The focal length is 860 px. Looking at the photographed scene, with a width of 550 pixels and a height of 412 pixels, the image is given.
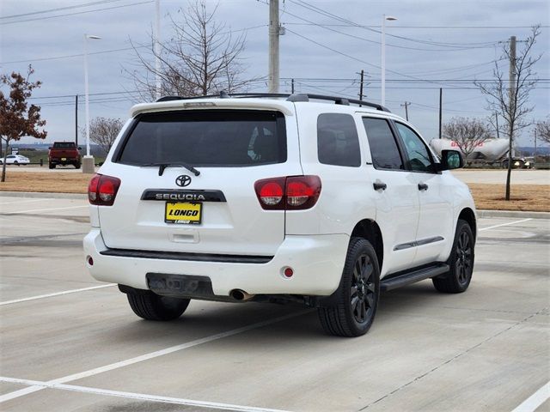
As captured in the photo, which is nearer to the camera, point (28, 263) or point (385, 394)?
point (385, 394)

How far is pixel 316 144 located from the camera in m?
6.77

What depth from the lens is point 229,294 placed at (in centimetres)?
657

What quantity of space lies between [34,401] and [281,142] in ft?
8.71

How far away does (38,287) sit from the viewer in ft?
32.3

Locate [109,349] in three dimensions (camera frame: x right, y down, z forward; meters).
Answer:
(-1.29, 1.12, 6.74)

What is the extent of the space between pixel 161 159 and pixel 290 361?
6.52ft

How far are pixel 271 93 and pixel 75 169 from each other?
5216 centimetres

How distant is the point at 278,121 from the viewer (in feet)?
22.2

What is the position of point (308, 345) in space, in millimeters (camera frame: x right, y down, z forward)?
(270, 1112, 6867)

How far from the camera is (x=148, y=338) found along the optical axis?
23.5 feet

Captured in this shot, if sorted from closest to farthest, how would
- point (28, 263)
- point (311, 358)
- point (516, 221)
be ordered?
point (311, 358), point (28, 263), point (516, 221)

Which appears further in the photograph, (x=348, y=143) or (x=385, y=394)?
(x=348, y=143)

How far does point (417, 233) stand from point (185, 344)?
102 inches

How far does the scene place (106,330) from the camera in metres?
7.48

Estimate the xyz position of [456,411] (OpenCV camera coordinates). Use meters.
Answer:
(1.07, 1.21, 5.07)

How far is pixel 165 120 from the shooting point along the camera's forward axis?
7.20 meters

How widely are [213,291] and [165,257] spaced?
0.51 m

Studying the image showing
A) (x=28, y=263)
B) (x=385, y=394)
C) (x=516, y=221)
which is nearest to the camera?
(x=385, y=394)

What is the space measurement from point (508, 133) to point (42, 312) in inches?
873

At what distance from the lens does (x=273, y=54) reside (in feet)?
77.3

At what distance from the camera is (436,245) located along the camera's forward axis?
8.67m
